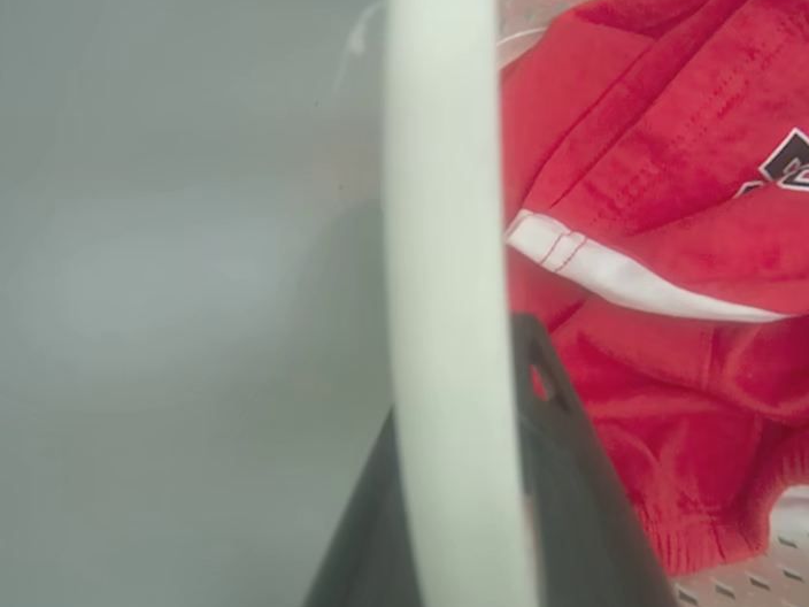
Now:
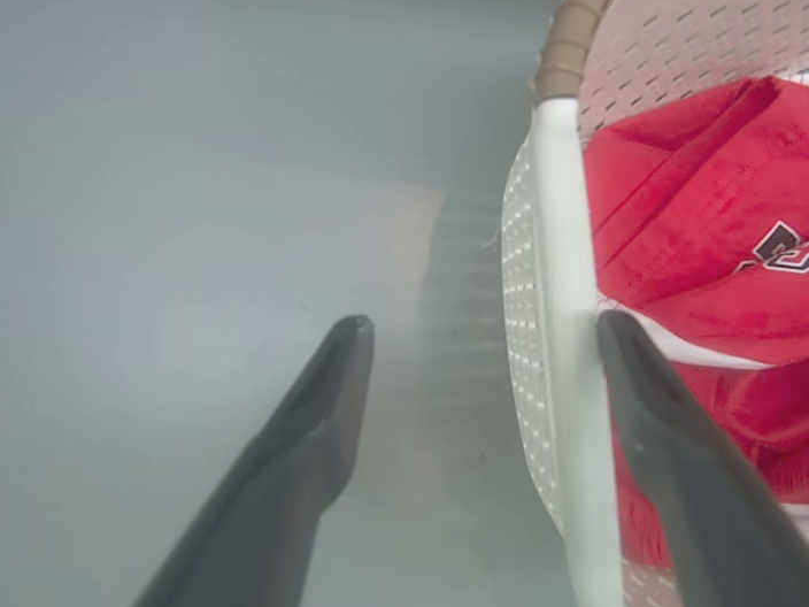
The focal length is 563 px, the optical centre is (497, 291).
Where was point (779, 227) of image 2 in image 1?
[794, 135]
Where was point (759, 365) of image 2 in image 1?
[769, 315]
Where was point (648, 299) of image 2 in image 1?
[625, 233]
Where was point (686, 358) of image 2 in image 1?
[676, 309]
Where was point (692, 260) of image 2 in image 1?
[682, 180]
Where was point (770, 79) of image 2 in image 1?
out of view
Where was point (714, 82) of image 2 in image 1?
out of view
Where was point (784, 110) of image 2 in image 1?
out of view
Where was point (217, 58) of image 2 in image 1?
out of view
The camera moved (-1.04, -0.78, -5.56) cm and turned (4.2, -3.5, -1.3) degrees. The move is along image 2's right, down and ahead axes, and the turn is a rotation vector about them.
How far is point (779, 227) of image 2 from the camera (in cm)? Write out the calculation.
Match in image 1: (794, 135)
Lens distortion: small
With the camera's turn undone = (794, 135) rotated by (-4.2, 3.5, 1.3) degrees = (837, 181)
Shift in x = 837 − 779 = 58 px
Pixels from centre = 837 − 497 = 340 px
Depth = (focal length × move right − pixels from centre × move ahead) ÷ shift = (563 × (-1.04) − 340 × (-5.56)) ÷ 58 = (-585.52 − (-1890.4)) ÷ 58 = 1304.88 ÷ 58 = 22.5 cm
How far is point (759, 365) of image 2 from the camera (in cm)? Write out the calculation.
Match in image 1: (769, 315)
Lens distortion: small
With the camera's turn undone = (769, 315) rotated by (-4.2, 3.5, 1.3) degrees = (814, 365)
Shift in x = 814 − 759 = 55 px
Pixels from centre = 814 − 497 = 317 px
Depth = (focal length × move right − pixels from centre × move ahead) ÷ shift = (563 × (-1.04) − 317 × (-5.56)) ÷ 55 = (-585.52 − (-1762.52)) ÷ 55 = 1177 ÷ 55 = 21.4 cm
